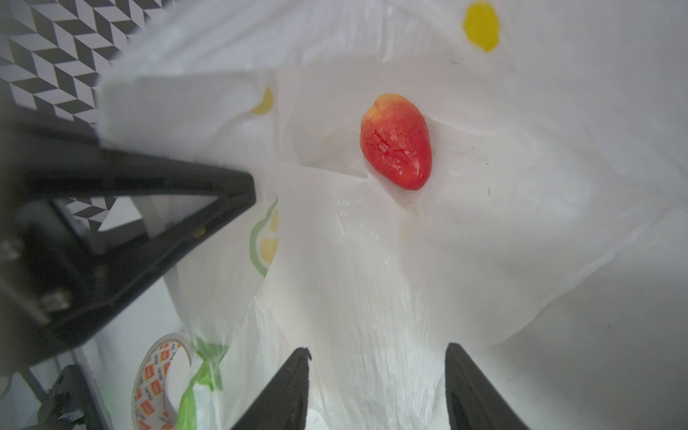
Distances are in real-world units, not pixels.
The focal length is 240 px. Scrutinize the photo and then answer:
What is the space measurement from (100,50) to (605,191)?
2.287 ft

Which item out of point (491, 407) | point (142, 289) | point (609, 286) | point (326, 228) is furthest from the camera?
point (326, 228)

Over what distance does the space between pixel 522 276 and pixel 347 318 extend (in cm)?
13.1

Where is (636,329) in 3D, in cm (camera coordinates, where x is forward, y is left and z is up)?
(13.8, -16.2, -6.0)

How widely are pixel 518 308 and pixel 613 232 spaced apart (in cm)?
7.4

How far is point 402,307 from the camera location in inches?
7.30

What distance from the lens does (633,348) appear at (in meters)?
0.136

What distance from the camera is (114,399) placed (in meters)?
0.281

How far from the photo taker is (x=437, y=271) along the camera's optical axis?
185 mm

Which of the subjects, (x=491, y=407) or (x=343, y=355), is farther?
(x=343, y=355)

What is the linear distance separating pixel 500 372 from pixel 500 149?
0.497 feet

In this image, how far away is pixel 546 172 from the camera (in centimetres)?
17.8

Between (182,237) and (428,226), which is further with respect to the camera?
(428,226)

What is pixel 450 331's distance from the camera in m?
0.170

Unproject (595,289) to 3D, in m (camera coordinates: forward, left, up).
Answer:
(0.149, -0.149, -0.041)

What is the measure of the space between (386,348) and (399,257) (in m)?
0.065

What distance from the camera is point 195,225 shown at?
9.8 centimetres

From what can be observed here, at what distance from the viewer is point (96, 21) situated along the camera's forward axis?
402mm

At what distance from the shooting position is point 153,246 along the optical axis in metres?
0.093

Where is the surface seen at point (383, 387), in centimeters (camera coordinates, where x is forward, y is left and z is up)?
(17.4, -2.1, -11.4)

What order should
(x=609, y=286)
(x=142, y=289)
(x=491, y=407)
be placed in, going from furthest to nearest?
(x=609, y=286) → (x=142, y=289) → (x=491, y=407)

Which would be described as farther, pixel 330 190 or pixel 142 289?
pixel 330 190

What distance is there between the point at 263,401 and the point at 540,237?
18.7cm
